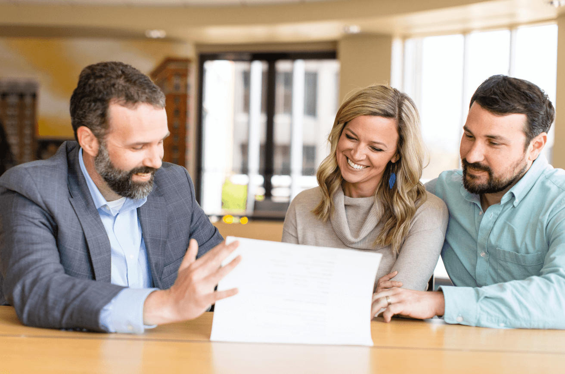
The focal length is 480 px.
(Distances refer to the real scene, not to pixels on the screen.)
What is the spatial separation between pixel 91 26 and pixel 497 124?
611 cm

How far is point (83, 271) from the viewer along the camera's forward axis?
1.28m

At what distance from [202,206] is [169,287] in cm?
563

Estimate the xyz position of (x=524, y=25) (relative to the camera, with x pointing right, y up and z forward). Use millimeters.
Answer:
(2965, 1988, 5832)

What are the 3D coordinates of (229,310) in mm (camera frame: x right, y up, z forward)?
(-121, -281, 1081)

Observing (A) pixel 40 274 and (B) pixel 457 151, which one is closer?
(A) pixel 40 274

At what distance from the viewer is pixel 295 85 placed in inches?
274

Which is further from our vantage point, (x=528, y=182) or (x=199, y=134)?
(x=199, y=134)

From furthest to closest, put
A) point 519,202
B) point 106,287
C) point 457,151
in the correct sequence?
point 457,151 → point 519,202 → point 106,287

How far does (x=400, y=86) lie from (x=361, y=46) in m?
0.78

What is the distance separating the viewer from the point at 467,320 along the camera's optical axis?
1.27 meters

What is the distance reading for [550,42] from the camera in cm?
568

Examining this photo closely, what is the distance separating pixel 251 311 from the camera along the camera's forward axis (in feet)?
3.53

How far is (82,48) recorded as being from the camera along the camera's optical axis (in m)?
6.79

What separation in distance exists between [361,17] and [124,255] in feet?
16.6

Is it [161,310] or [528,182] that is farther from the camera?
[528,182]

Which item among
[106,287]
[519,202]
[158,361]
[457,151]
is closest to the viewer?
[158,361]

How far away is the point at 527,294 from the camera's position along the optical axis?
126 cm

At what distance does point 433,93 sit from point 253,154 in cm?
266

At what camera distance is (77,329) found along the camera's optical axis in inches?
43.6

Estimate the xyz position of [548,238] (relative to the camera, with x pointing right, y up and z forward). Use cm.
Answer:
(82, -16, 147)

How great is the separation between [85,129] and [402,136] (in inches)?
42.1

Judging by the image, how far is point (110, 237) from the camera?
143cm
